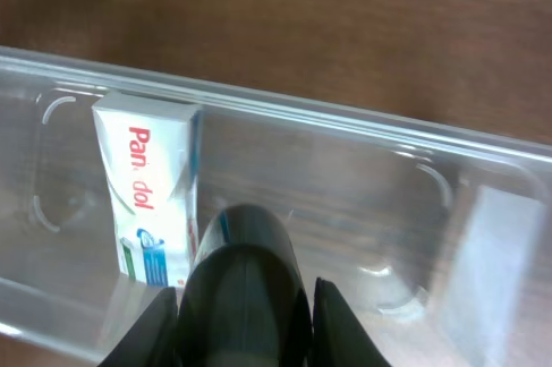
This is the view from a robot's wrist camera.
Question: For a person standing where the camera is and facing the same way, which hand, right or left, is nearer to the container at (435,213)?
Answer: Right

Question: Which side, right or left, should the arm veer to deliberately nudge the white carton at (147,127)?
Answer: Left

